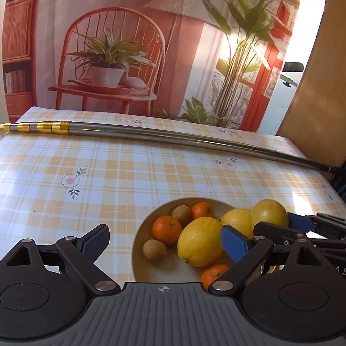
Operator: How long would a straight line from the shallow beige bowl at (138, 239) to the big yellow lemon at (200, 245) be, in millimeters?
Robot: Around 69 millimeters.
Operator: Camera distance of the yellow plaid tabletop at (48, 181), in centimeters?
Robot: Around 27.5 centimeters.
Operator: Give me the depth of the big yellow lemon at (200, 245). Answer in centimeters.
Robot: Around 19.8 centimeters.
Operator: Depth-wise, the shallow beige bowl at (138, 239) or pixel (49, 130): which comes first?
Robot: The shallow beige bowl at (138, 239).
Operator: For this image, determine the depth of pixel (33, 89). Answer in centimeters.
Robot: Around 65.5 centimeters.
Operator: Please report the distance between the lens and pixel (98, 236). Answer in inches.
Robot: Around 4.4 inches.
